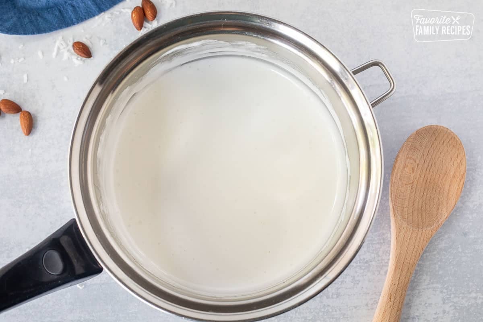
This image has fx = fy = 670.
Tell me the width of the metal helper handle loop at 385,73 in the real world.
roughly 28 mm
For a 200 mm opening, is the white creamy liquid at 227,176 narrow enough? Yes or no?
yes
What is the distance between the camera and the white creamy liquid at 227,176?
roughly 483 mm
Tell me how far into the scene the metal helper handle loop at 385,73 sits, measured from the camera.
roughly 464 mm
